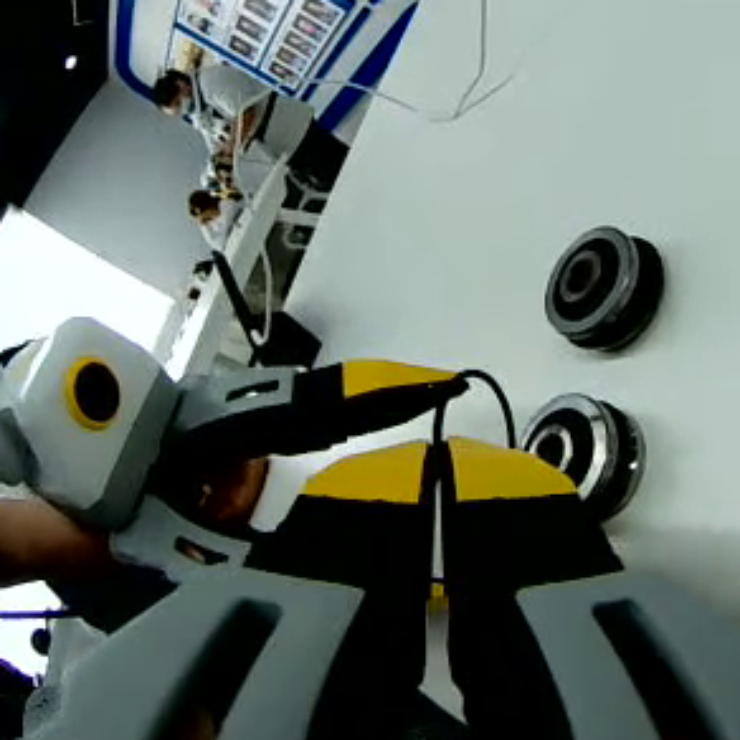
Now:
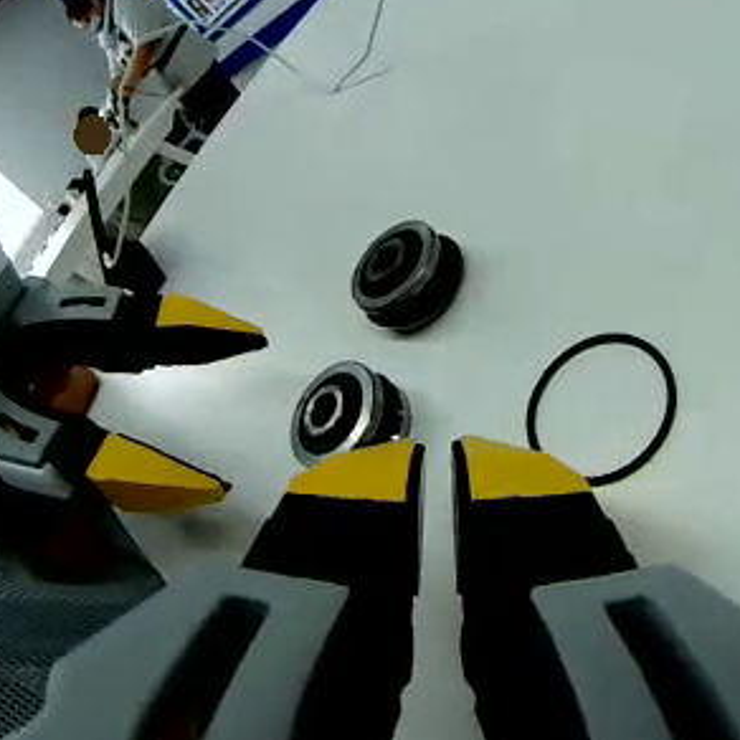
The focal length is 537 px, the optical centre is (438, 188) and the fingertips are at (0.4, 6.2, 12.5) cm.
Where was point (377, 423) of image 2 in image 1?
[615, 457]
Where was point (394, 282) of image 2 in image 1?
[596, 299]
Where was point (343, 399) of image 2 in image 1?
[570, 437]
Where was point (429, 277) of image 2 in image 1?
[634, 286]
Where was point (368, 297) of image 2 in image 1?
[570, 320]
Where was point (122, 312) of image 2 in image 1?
[300, 392]
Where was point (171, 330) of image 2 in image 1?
[360, 398]
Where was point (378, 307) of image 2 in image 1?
[585, 330]
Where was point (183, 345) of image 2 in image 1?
[375, 410]
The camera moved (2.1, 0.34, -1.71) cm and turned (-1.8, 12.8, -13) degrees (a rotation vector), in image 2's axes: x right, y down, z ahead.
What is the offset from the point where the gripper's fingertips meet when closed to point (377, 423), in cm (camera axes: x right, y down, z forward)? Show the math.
In image 1: (615, 457)
Lens distortion: too large to triangulate
Depth by eye ≈ 15.6 cm
Right of the camera ≈ -1.9 cm
Down from the camera ≈ 7.3 cm
From the fingertips = (right, down, depth) - fingertips = (-1.9, 7.3, 15.6) - (0.4, 6.2, 12.5) = (-2.3, 1.1, 3.1) cm
Between the fingers? no
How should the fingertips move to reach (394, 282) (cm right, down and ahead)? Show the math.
In image 1: (596, 299)
Lens distortion: too large to triangulate
Depth by eye ≈ 19.3 cm
Right of the camera = (x - centre x) * depth / focal length = (394 - 438) * 19.3 / 537 = -1.6 cm
Down from the camera = (y - centre y) * depth / focal length = (282 - 188) * 19.3 / 537 = 3.4 cm
From the fingertips = (right, down, depth) - fingertips = (-1.6, 3.4, 19.3) - (0.4, 6.2, 12.5) = (-2.0, -2.8, 6.8) cm
Between the fingers? no
